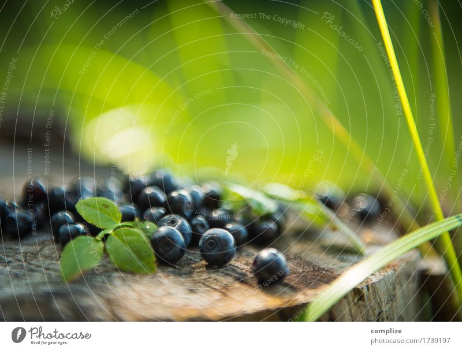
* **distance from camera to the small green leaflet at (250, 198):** 0.19 meters
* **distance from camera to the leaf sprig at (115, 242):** 0.17 meters
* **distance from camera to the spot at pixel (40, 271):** 0.16 meters
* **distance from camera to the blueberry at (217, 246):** 0.17 meters
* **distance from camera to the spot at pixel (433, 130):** 0.22 meters
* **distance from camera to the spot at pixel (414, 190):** 0.20 meters
